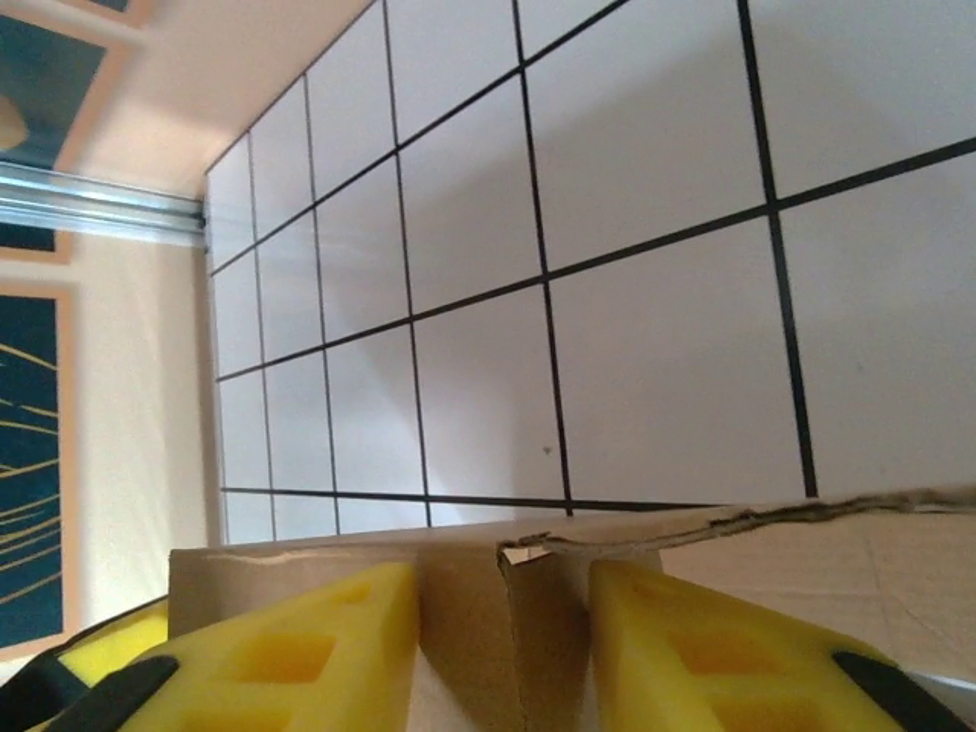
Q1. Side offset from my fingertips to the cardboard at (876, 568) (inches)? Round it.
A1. Should be 4 in right.

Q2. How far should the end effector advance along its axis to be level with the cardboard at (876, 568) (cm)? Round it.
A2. Still 6 cm.

